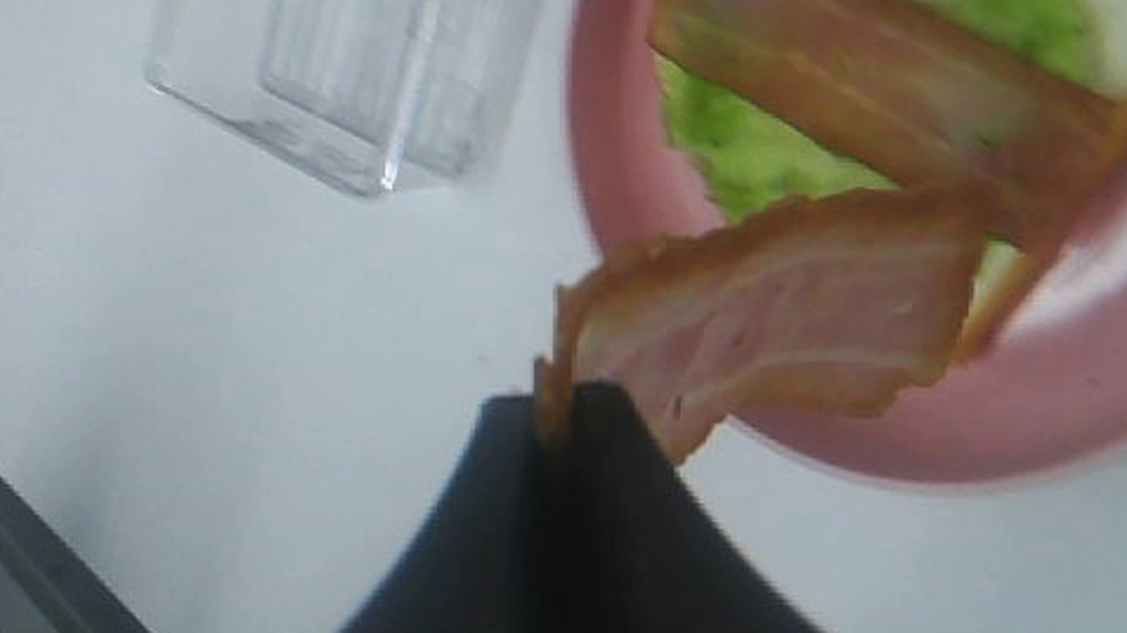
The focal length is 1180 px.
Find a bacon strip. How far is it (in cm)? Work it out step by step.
Position in the image: (882, 81)
Edge pixels: (846, 154), (920, 6)
Apparent size = √((920 − 846)² + (154 − 6)²) = 165 px
Physical size ≈ 4.3 cm
Distance from the camera = focal length × physical size / apparent size = 1180 × 4.3 / 165 = 30.8 cm
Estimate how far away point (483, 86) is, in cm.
43.0
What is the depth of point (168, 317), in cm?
53.8
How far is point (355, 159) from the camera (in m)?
0.47
